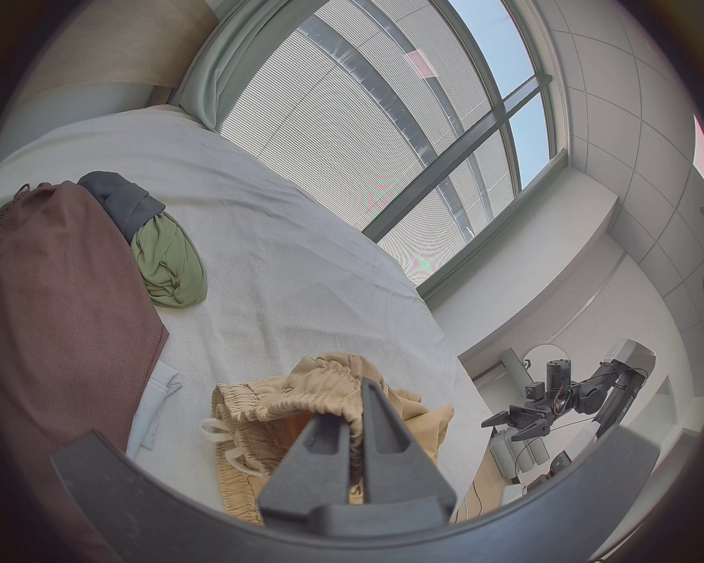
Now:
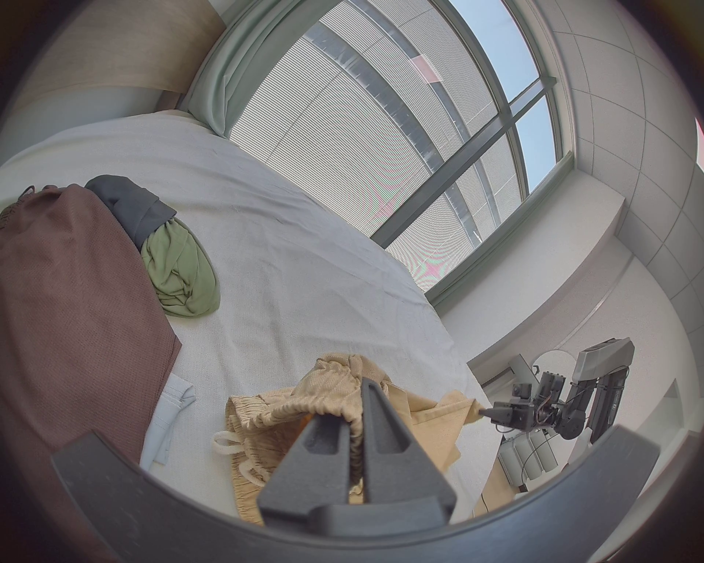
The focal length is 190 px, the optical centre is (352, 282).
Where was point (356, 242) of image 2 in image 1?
[346, 235]
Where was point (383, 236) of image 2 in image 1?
[375, 230]
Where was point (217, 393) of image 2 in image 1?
[202, 380]
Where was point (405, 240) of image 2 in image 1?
[397, 234]
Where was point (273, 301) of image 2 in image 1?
[260, 293]
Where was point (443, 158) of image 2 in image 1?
[437, 153]
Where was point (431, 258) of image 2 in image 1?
[423, 253]
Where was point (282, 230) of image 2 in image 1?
[271, 224]
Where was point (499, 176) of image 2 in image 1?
[491, 171]
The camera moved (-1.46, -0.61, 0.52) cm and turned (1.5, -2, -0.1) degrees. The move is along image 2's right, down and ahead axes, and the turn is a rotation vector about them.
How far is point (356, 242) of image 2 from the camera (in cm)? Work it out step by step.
In image 1: (346, 235)
Lens distortion: small
Corrected for the turn = (346, 235) rotated by (-1.5, 2, 0.1) degrees = (353, 240)
Parallax in x = 353 − 356 = -3 px, too small to triangulate
Depth ≈ 102.3 cm
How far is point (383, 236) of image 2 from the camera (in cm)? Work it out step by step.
In image 1: (375, 230)
Lens distortion: small
Corrected for the turn = (375, 230) rotated by (-1.5, 2, 0.1) degrees = (382, 235)
Parallax in x = 382 − 383 = -1 px, too small to triangulate
Depth ≈ 150.3 cm
